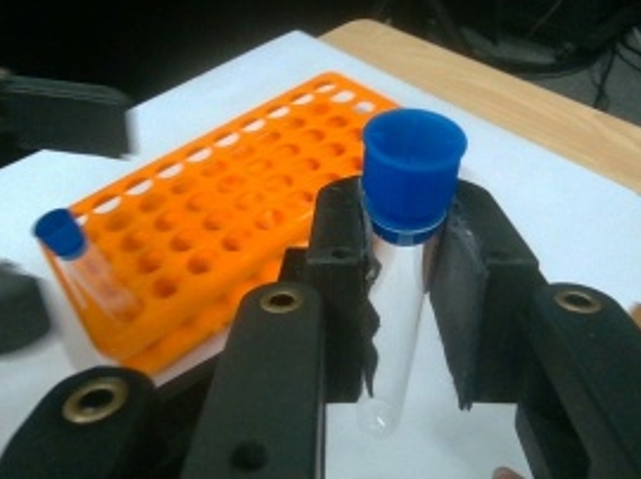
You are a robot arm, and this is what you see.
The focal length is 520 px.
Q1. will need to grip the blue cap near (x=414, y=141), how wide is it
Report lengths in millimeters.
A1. Approximately 12 mm.

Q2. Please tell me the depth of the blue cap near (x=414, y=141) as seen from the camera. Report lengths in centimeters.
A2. Approximately 6.8 cm.

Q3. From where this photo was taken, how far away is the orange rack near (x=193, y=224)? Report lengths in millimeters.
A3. Approximately 305 mm.

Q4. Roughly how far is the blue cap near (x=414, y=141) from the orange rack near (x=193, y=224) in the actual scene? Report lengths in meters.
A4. Approximately 0.258 m.

